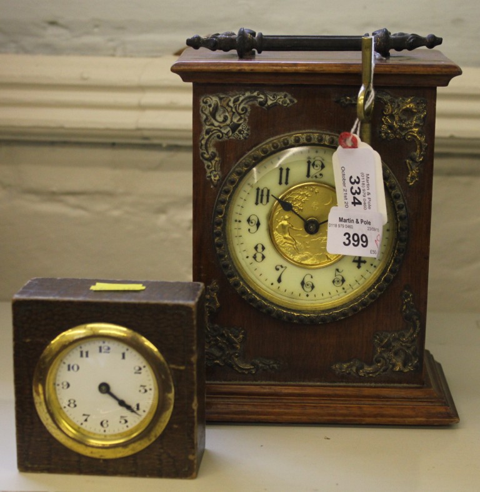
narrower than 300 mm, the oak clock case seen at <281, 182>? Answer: yes
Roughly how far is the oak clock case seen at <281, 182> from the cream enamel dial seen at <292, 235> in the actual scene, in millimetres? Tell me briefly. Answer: Straight line: 37 mm.
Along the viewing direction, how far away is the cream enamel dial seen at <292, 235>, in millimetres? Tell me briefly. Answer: Looks like 900 mm.
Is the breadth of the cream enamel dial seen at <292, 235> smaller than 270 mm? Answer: yes
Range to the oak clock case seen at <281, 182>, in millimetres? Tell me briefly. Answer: Approximately 895 mm.
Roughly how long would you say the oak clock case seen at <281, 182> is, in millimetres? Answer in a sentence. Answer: My estimate is 256 mm.
